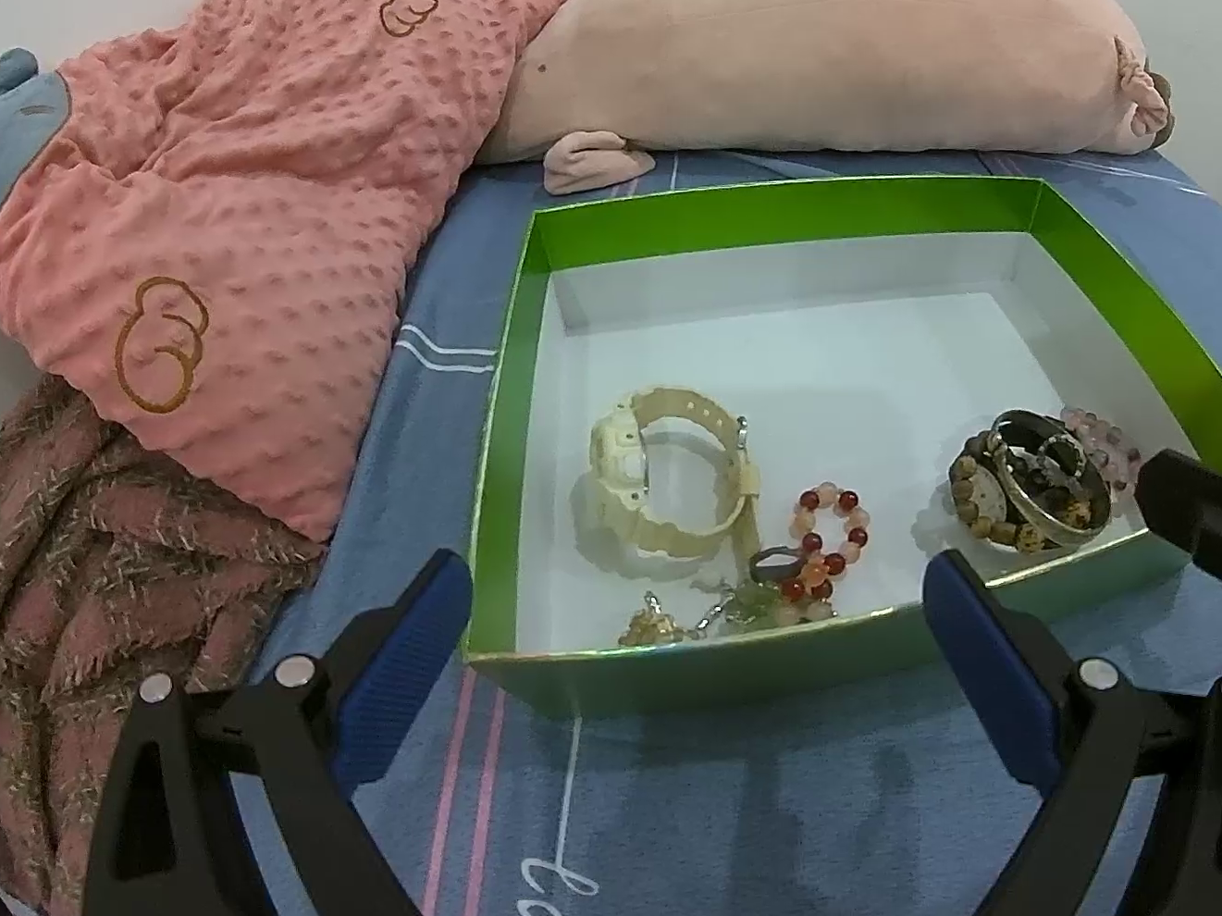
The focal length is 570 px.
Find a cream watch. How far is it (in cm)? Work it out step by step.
Pixel: (620, 459)
Opposite edges: (591, 469), (759, 475)
Apparent size = sqrt((759 - 591)^2 + (475 - 469)^2) = 168 px
Actual size: about 6.0 cm
Distance from the camera = focal length * actual size / apparent size = 570 * 6.0 / 168 = 20.4 cm
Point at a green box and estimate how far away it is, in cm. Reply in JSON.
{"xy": [835, 208], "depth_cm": 26.2}
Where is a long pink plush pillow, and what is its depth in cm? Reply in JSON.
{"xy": [342, 83], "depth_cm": 29.2}
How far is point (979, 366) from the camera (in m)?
0.26
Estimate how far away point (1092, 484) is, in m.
0.18
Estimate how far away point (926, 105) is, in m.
0.38
